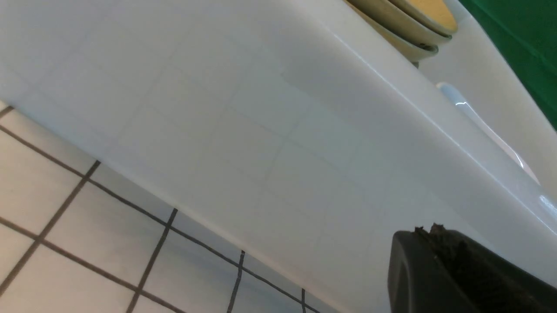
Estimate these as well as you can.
Input: Which is the more faraway one, the spot at pixel (414,122) or the spot at pixel (105,91)?
(a) the spot at pixel (105,91) (b) the spot at pixel (414,122)
Output: a
Input: The spot at pixel (3,301) — depth?
(a) 7.5 cm (b) 14.6 cm (c) 28.3 cm (d) 3.9 cm
Output: b
Input: camera distance: the spot at pixel (449,211) less than the spot at pixel (254,281)?
(a) No (b) Yes
Output: b
Input: In this picture, how far from the camera is the spot at pixel (271,155)?
(a) 10.1 cm (b) 16.5 cm (c) 6.3 cm (d) 3.9 cm
Output: b
Input: What distance is the spot at pixel (276,142) from the camera at?
(a) 23.2 cm (b) 15.9 cm (c) 7.4 cm (d) 10.8 cm
Output: b
Input: how far between the spot at pixel (3,301) and the spot at pixel (449,211)
(a) 9.5 cm (b) 5.2 cm (c) 17.3 cm (d) 2.9 cm
Output: c
Input: how far apart the spot at pixel (414,122) and the spot at pixel (254,281)
(a) 7.7 cm (b) 14.1 cm (c) 25.8 cm (d) 4.2 cm
Output: b
